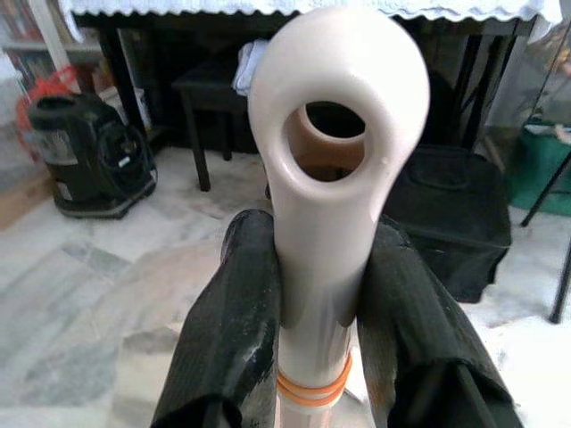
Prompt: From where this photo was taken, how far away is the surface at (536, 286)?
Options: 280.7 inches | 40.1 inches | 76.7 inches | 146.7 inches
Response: 40.1 inches

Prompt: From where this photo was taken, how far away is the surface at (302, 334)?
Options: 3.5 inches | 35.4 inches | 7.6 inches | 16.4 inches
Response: 3.5 inches

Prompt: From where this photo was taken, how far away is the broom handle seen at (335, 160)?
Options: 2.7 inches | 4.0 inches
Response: 2.7 inches

